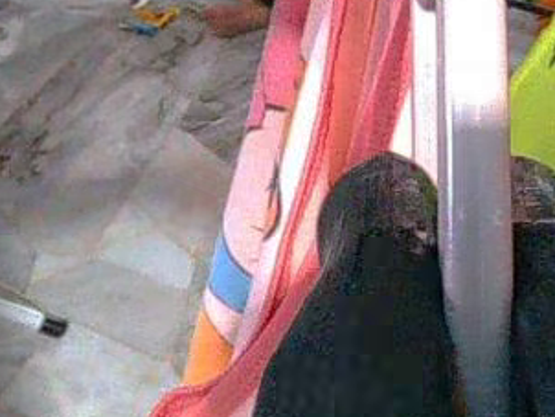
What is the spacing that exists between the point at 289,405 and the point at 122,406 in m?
0.964

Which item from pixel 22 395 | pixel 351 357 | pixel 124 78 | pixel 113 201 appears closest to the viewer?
pixel 351 357

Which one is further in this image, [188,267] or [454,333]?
[188,267]

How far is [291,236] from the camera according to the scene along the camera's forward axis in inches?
8.44

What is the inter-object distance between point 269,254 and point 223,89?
4.500 ft

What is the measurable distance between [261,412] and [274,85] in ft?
0.568

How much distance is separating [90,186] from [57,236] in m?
0.126

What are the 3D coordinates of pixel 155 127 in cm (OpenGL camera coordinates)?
(-22.4, 15.3, -143.5)

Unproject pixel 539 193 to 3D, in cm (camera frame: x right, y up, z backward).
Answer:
(2.7, 0.1, -7.5)

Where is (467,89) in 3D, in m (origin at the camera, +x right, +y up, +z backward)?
(0.018, 0.011, -0.069)

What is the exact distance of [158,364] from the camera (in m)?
1.024

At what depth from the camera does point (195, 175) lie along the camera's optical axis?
132.8 cm

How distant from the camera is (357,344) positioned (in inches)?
2.41

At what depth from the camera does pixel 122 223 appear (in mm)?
1229

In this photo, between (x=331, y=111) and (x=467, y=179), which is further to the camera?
(x=331, y=111)

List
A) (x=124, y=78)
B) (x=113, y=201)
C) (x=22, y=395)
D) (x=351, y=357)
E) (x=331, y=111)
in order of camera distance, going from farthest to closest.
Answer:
(x=124, y=78)
(x=113, y=201)
(x=22, y=395)
(x=331, y=111)
(x=351, y=357)

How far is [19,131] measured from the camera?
1.404m

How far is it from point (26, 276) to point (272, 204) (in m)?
0.978

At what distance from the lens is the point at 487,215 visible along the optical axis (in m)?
0.067

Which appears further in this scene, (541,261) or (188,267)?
(188,267)

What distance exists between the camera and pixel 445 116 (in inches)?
2.76

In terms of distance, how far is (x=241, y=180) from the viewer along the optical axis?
247 mm

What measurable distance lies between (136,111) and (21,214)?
0.335m
